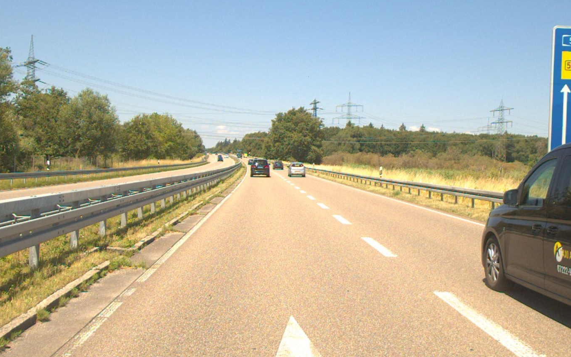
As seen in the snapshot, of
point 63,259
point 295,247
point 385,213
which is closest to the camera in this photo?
point 63,259

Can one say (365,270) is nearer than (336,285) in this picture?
No

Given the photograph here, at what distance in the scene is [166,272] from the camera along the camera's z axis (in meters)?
9.28

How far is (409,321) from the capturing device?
6.57m

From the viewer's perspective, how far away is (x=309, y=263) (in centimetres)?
1010

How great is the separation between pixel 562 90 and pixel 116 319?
15.6 metres

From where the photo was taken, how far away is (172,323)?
635 centimetres

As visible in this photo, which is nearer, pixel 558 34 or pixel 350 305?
pixel 350 305

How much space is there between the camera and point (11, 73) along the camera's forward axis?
2160 inches

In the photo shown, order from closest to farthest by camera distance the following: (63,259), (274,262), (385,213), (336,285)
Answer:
(336,285) → (63,259) → (274,262) → (385,213)

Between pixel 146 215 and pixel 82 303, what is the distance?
1016 centimetres

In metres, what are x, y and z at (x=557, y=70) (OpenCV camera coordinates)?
(7.45, -2.82, 18.51)

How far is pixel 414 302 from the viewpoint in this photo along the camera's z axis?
24.6 feet

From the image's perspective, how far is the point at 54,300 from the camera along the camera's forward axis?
688 cm

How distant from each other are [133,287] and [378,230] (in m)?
8.16

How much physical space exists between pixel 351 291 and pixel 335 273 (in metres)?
1.28

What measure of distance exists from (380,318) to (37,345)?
3122 millimetres

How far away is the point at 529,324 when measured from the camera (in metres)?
6.52

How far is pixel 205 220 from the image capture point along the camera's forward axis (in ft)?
56.3

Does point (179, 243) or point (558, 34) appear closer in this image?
point (179, 243)

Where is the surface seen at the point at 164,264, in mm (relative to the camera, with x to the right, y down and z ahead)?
(-1770, 1194, 9907)

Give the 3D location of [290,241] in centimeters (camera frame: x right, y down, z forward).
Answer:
(9, 114, 1290)

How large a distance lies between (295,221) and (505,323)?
35.6 feet
